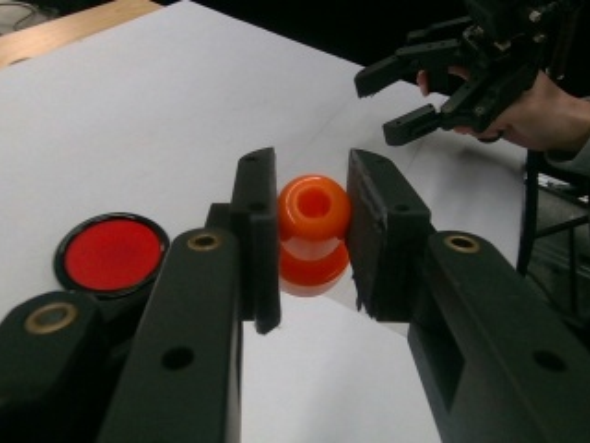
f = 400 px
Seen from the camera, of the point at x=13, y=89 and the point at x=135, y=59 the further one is the point at x=135, y=59.
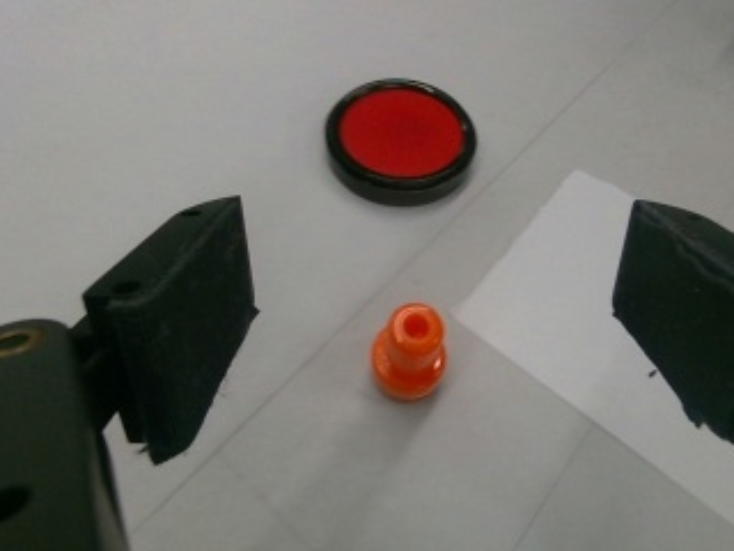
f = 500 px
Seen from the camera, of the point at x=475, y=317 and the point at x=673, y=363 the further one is the point at x=475, y=317.
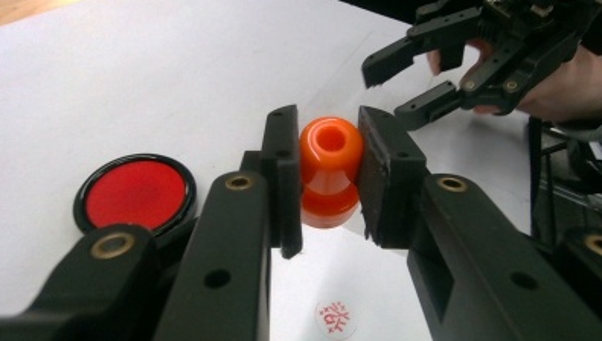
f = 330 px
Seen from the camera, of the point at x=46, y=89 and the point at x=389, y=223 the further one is the point at x=46, y=89.
